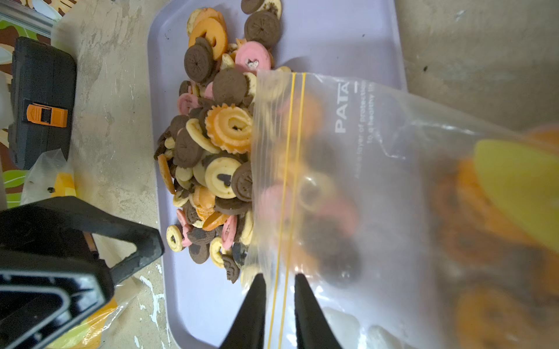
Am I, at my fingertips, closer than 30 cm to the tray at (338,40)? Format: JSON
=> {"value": true}
